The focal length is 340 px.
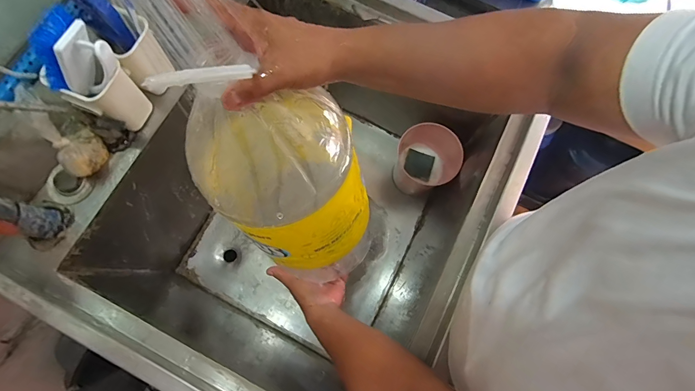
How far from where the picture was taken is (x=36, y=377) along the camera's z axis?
3.107 ft

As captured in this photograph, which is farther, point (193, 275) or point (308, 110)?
point (193, 275)

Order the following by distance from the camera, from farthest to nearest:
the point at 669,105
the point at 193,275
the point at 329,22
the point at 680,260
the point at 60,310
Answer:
the point at 193,275, the point at 329,22, the point at 60,310, the point at 669,105, the point at 680,260

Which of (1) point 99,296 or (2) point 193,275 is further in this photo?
(2) point 193,275

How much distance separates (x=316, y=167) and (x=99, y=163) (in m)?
0.41

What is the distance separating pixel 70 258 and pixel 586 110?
0.70m

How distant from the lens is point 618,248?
25.4 centimetres

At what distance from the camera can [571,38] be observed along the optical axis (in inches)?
11.48

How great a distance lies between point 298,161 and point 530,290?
0.26 m

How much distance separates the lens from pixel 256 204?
1.134 ft

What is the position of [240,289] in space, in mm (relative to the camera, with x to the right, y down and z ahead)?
(-285, 249, 894)

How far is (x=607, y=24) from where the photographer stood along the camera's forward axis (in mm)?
290

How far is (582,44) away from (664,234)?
16.6 centimetres

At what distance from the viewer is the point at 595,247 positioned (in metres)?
0.28

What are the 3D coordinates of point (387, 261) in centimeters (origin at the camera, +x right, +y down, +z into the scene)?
(11.0, 18.1, 92.9)

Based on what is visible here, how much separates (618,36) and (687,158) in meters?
0.12

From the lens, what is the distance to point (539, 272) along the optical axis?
338mm

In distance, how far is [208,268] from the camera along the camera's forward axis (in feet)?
2.94

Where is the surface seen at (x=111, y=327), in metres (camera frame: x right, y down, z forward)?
(-0.343, 0.191, 0.489)

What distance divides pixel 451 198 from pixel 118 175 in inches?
31.09

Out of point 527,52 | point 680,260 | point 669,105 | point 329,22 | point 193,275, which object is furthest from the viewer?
point 193,275

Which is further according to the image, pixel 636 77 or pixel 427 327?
pixel 427 327

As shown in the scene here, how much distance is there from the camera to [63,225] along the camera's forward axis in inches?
20.39
